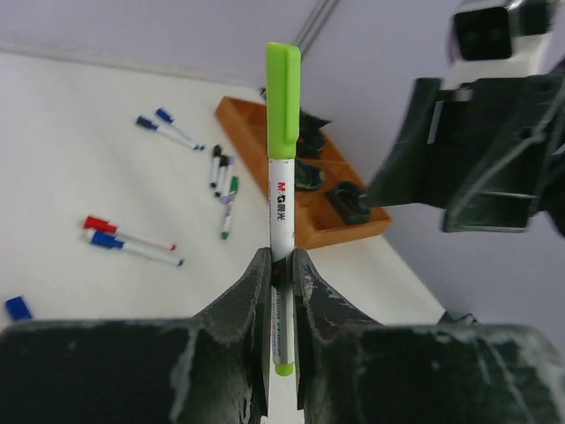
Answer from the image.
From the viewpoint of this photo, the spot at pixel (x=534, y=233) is 640 millimetres away.
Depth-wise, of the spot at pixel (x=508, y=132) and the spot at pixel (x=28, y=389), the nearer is the spot at pixel (x=28, y=389).
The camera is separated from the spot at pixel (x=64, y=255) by 355 millimetres.
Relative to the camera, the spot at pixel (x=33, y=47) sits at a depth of 521 millimetres.
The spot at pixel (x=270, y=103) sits 123 millimetres from the camera.
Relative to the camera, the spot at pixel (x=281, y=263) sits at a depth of 138 millimetres.
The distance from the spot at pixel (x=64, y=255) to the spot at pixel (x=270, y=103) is 335 millimetres.
